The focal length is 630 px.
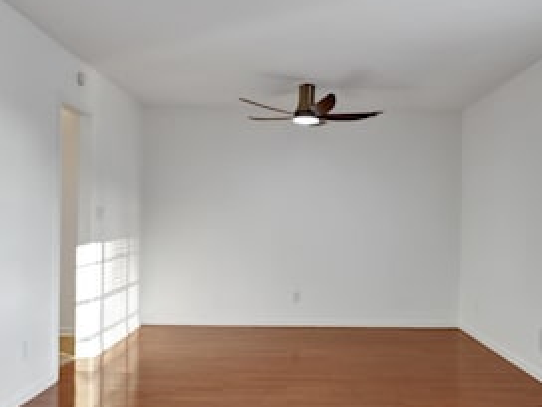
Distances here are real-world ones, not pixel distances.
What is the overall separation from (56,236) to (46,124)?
81cm

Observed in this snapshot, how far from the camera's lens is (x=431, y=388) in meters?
4.55

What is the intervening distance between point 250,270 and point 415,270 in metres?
1.92

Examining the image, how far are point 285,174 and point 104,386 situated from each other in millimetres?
3494

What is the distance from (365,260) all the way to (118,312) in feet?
9.23

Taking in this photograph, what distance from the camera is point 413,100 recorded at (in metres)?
6.65

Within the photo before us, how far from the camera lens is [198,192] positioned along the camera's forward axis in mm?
7322

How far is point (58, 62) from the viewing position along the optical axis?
483cm

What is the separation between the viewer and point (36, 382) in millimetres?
4363

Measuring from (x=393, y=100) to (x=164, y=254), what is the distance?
10.1 feet

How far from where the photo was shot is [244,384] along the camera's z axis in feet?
15.2

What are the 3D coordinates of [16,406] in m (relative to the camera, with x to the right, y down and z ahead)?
(-1.60, 1.29, 4.02)

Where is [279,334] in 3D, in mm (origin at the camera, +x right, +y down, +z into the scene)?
(105, 1418, 6771)

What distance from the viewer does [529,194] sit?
5.17m

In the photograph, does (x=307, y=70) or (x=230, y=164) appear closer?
(x=307, y=70)

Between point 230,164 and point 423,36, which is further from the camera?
point 230,164

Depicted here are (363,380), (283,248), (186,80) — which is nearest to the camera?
(363,380)

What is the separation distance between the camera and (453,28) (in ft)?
13.8

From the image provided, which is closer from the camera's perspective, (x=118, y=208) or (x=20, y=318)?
(x=20, y=318)

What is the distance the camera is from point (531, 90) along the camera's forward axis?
5190mm

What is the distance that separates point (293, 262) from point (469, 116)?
101 inches

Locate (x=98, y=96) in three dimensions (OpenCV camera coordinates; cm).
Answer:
(-152, -93, 576)

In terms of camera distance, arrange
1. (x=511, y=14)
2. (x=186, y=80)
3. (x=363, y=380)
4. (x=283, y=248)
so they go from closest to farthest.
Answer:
(x=511, y=14) → (x=363, y=380) → (x=186, y=80) → (x=283, y=248)
